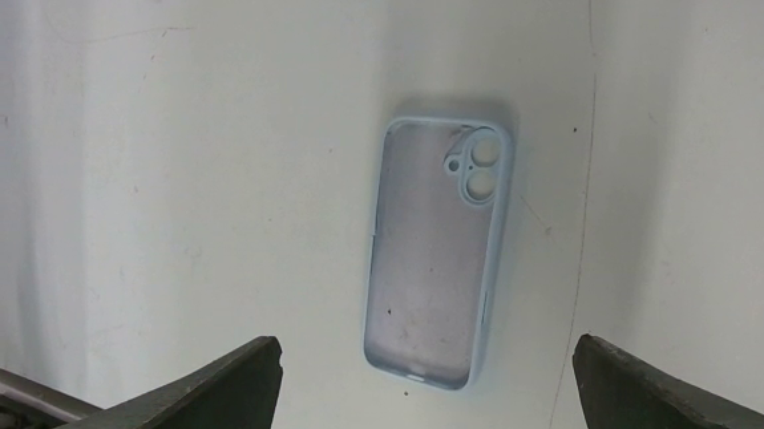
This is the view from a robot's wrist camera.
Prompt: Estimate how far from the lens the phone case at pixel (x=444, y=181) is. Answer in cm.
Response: Roughly 29.1 cm from the viewpoint.

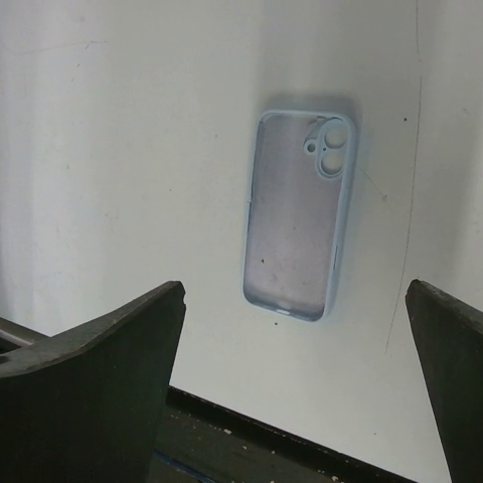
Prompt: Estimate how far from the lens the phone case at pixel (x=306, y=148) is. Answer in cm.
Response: Roughly 28.3 cm from the viewpoint.

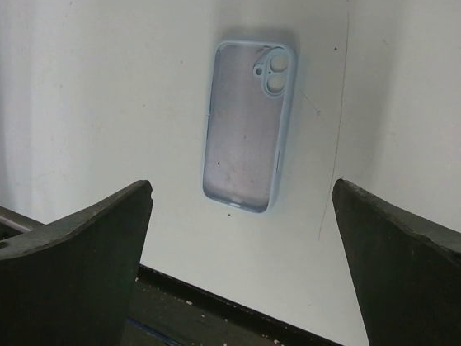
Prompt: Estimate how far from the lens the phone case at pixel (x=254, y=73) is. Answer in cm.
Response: Roughly 28.4 cm from the viewpoint.

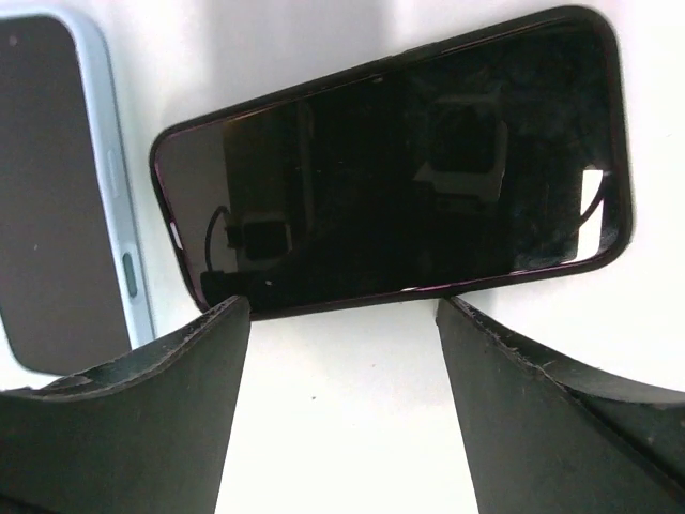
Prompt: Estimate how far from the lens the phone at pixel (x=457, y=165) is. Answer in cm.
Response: Roughly 13.2 cm from the viewpoint.

